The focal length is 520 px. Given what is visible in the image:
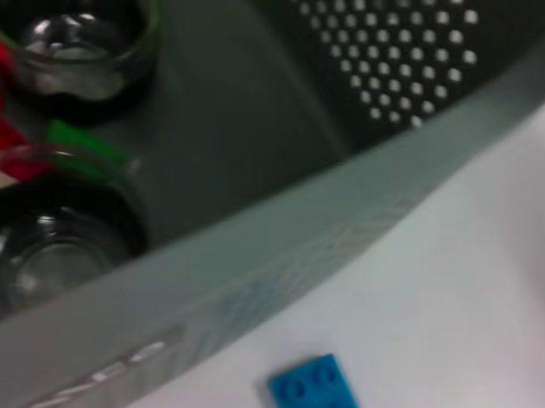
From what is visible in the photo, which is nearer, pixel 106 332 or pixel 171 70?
pixel 106 332

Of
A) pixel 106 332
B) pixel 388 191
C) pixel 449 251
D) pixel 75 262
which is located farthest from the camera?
pixel 449 251

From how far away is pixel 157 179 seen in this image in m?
0.25

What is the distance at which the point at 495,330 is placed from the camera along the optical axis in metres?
0.26

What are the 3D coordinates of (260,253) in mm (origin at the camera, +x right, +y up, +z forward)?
(-2, -8, 85)

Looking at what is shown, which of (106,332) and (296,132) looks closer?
(106,332)

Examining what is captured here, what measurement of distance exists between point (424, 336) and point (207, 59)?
185 millimetres

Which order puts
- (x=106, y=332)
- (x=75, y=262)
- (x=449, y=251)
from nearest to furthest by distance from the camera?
(x=106, y=332) < (x=75, y=262) < (x=449, y=251)

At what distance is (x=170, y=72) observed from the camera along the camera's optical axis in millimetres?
283

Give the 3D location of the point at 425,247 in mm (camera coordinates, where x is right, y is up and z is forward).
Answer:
(80, -23, 276)

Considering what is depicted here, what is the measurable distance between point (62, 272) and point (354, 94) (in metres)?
0.17

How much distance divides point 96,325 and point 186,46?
0.804 ft

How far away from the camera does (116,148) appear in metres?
0.25

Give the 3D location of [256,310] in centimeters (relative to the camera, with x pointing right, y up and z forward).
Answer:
(-0.5, -3.3, 16.5)

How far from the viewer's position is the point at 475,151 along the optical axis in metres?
0.11

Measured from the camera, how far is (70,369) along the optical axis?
7.1cm

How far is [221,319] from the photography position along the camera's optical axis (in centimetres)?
13.6

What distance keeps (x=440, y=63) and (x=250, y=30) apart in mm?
125

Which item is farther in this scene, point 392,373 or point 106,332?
point 392,373

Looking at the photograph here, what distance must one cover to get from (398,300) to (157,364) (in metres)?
0.15

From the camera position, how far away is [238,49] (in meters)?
0.30

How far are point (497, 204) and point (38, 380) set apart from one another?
0.920 ft

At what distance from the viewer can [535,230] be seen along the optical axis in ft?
0.98
